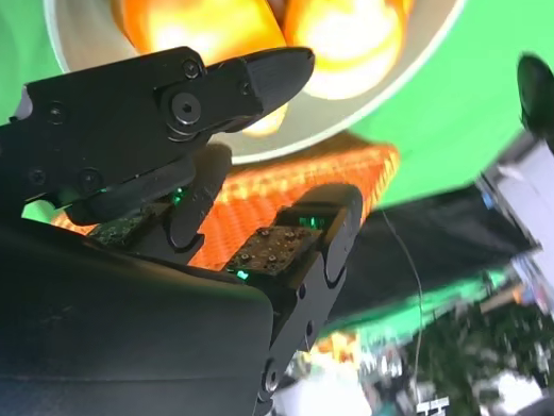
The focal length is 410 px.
How far away from the viewer does the spot at pixel (227,96) sit?
=> 8.5 centimetres
What's the depth to the spot at pixel (315,352)?
=> 94.3 centimetres
Based on this photo, what's the distance between the spot at pixel (20,13) and the spot at pixel (227,96)?
=> 21.3 centimetres
Where along the depth axis is the spot at pixel (490,195), counting from the camera?
=> 107.5 centimetres
